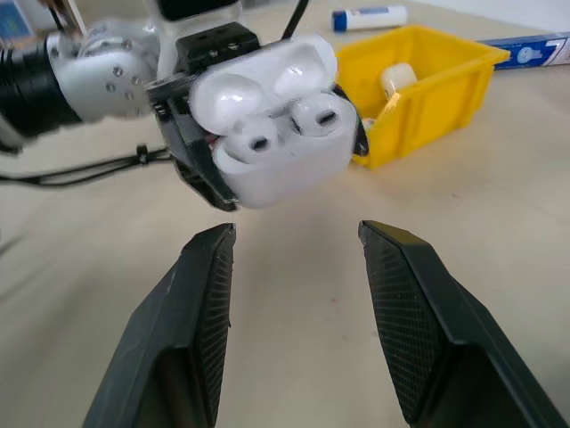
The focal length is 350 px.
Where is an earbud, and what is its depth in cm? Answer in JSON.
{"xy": [315, 111], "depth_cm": 12.9}
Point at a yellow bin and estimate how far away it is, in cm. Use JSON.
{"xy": [448, 85], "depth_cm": 33.6}
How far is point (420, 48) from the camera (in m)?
0.428
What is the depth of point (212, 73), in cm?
12.6
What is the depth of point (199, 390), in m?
0.063
